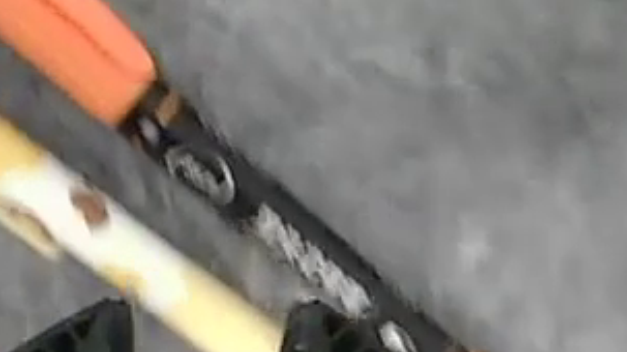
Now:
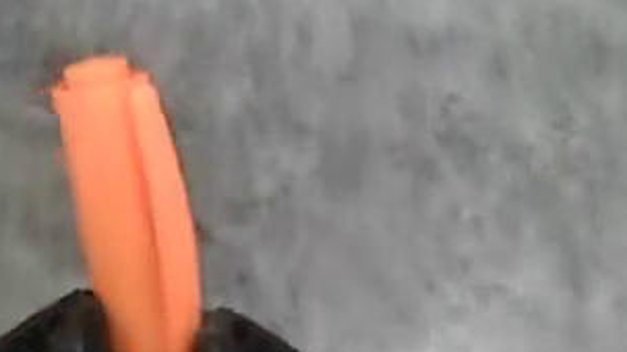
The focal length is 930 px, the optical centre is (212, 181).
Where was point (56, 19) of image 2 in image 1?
out of view
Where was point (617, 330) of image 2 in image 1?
[481, 108]
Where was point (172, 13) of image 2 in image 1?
out of view
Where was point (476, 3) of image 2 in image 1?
out of view
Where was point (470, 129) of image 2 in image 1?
out of view
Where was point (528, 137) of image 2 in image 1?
out of view
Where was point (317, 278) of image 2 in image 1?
[220, 75]
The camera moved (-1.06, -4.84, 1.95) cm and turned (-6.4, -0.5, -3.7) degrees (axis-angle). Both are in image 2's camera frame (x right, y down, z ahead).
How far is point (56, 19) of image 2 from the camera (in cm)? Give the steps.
In image 1: out of view, so can't triangulate
Estimated depth ≈ 11.7 cm
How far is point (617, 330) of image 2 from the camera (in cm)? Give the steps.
In image 1: (481, 108)
Lens distortion: small
With the camera's turn undone = (481, 108) rotated by (6.4, 0.5, 3.7) degrees = (501, 20)
Parallax in y = 20 − 330 = -310 px
Pixels from centre = 20 − 181 = -161 px
Depth = (focal length × move down − pixels from centre × move ahead) ÷ parallax = (930 × (-4.84) − (-161) × 1.95) ÷ (-310) = (-4501.2 − (-313.95)) ÷ (-310) = -4187.25 ÷ (-310) = 13.5 cm
